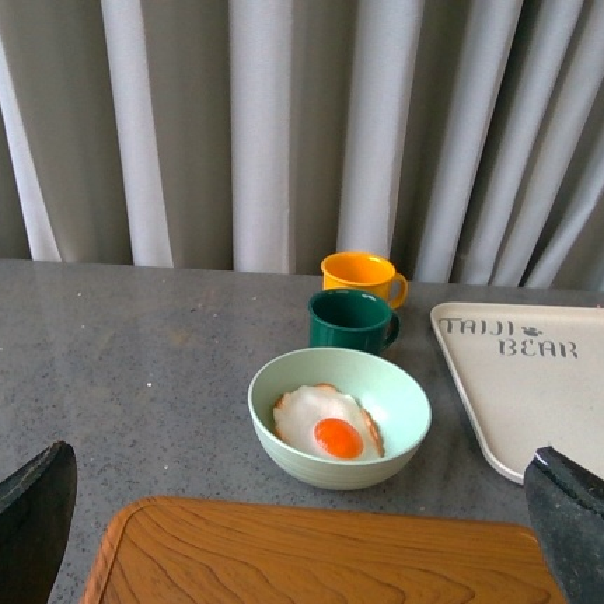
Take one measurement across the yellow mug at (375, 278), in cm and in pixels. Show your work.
Actual size ~ 9.4 cm
Edge pixels: (321, 264), (406, 287)
Size in pixels = sqrt((406 - 321)**2 + (287 - 264)**2) = 88 px
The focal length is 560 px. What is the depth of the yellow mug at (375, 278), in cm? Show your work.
Depth = focal length * actual size / size in pixels = 560 * 9.4 / 88 = 59.8 cm
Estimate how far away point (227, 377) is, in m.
0.522
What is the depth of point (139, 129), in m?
0.609
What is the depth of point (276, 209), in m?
0.655
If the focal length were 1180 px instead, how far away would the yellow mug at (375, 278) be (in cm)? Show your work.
Depth = focal length * actual size / size in pixels = 1180 * 9.4 / 88 = 126.0 cm
